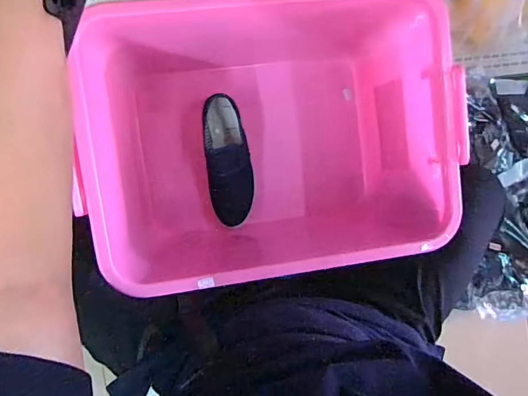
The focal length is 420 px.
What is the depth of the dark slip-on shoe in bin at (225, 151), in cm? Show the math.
Endpoints: (220, 94), (235, 227)
Real span ≈ 27.0 cm
Span in the image = √((235 - 220)² + (227 - 94)²) = 134 px
Depth = focal length × real span / span in the image = 420 × 27.0 / 134 = 84.6 cm
